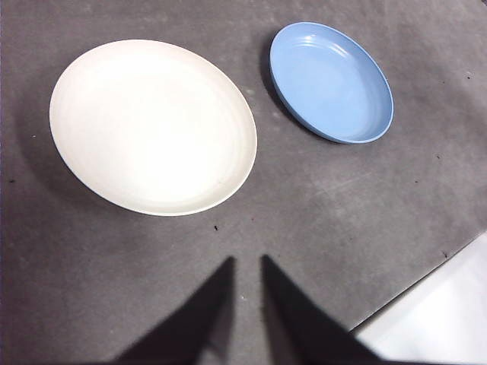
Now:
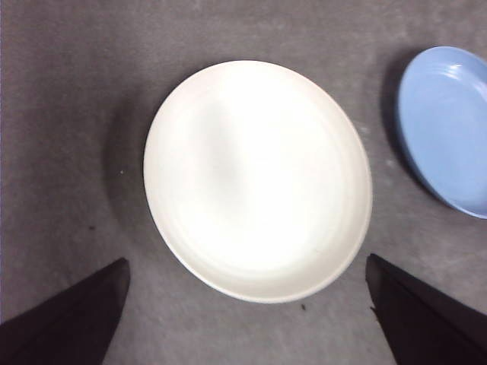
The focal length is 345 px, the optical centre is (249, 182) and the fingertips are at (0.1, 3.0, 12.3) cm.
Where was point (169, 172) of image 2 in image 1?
[76, 130]
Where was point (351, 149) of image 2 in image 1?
[238, 105]
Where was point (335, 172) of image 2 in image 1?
[227, 123]
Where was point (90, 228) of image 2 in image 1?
[10, 181]
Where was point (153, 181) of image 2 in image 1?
[62, 138]
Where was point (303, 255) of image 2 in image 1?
[208, 185]
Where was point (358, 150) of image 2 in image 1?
[244, 105]
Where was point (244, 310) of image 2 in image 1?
[161, 234]
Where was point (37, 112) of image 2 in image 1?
out of view
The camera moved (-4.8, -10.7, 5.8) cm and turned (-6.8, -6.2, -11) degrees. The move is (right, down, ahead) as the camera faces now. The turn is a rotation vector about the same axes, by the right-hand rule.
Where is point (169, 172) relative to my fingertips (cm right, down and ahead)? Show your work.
Same point in image 1: (76, 130)
Lens distortion: small
With the camera's turn undone = (76, 130) rotated by (6.8, 6.2, 11) degrees = (132, 62)
Disparity in y = 62 − 172 = -110 px
Pixels from centre = 62 − 182 = -120 px
Depth = (focal length × move down − pixels from centre × move ahead) ÷ disparity = (345 × (-10.7) − (-120) × 5.8) ÷ (-110) = (-3691.5 − (-696)) ÷ (-110) = -2995.5 ÷ (-110) = 27.2 cm
Right of the camera = (x − centre x) × depth ÷ focal length = (169 − 249) × 27.2 ÷ 345 = -6.3 cm
Down from the camera = (y − centre y) × depth ÷ focal length = (172 − 182) × 27.2 ÷ 345 = -0.8 cm
Offset = (right, down, depth) − fingertips = (-6.3, -0.8, 27.2) − (0.1, 3.0, 12.3) = (-6.4, -3.8, 14.9) cm
Between the fingers? no
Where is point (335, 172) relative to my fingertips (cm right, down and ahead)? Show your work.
Same point in image 1: (227, 123)
Lens distortion: small
With the camera's turn undone = (227, 123) rotated by (6.8, 6.2, 11) degrees = (280, 80)
Disparity in y = 80 − 172 = -92 px
Pixels from centre = 80 − 182 = -102 px
Depth = (focal length × move down − pixels from centre × move ahead) ÷ disparity = (345 × (-10.7) − (-102) × 5.8) ÷ (-92) = (-3691.5 − (-591.6)) ÷ (-92) = -3099.9 ÷ (-92) = 33.7 cm
Right of the camera = (x − centre x) × depth ÷ focal length = (335 − 249) × 33.7 ÷ 345 = 8.4 cm
Down from the camera = (y − centre y) × depth ÷ focal length = (172 − 182) × 33.7 ÷ 345 = -1.0 cm
Offset = (right, down, depth) − fingertips = (8.4, -1.0, 33.7) − (0.1, 3.0, 12.3) = (8.3, -4.0, 21.4) cm
Between the fingers? no
